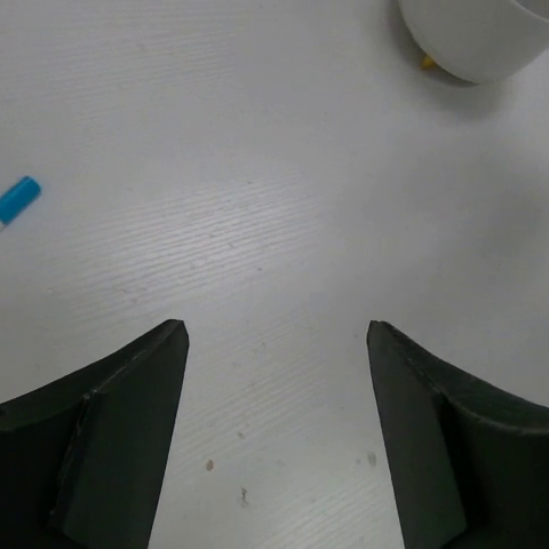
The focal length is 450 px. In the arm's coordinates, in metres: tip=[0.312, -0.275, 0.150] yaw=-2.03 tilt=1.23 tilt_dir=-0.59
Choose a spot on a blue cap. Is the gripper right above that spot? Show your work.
Blue cap: at (15, 200)
Spot straight below the gripper: (205, 374)
Error right in the image ~ -0.116 m
Error up in the image ~ 0.092 m
Image right, in the arm's axes = (cos(yaw), sin(yaw)) = (cos(-2.03), sin(-2.03)) = (-0.443, -0.896)
Image up, in the arm's axes = (-sin(yaw), cos(yaw)) = (0.896, -0.443)
Move = error right * image right + error up * image up = -0.116 * (-0.443, -0.896) + 0.092 * (0.896, -0.443) = (0.134, 0.063) m
Goal = tip + move = (0.312, -0.275) + (0.134, 0.063) = (0.446, -0.212) m
Length of the move = sqrt(0.134**2 + 0.063**2) = 0.148 m
Lined up (within 0.02 m)? 0.148 >= 0.02, so no
